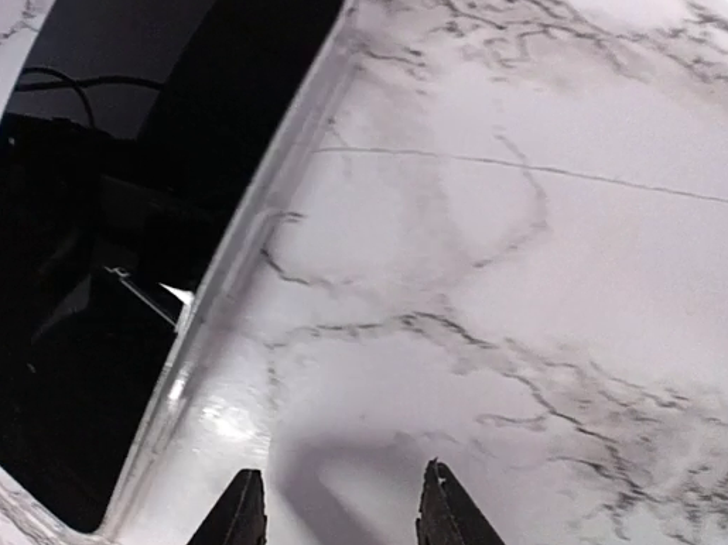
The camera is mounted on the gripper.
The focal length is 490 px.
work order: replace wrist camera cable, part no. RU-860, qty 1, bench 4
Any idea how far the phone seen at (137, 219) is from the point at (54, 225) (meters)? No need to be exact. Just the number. 0.02
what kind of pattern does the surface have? it has a marble look, with grey veins running across a pale background.
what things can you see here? a shiny black device with a clear edge, a marbled surface and two dark gripper tips
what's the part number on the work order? the part number is RU-860.
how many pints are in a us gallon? 8 pints
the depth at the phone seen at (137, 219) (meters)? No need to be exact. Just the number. 0.09
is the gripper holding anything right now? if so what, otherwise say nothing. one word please nothing
